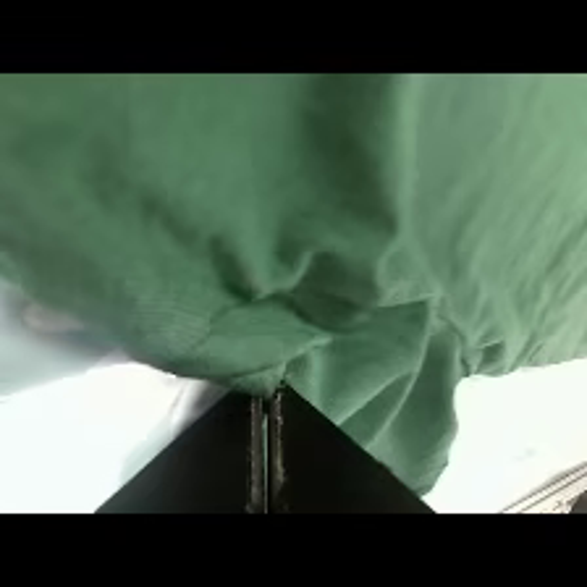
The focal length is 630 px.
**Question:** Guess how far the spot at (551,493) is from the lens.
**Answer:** 538mm

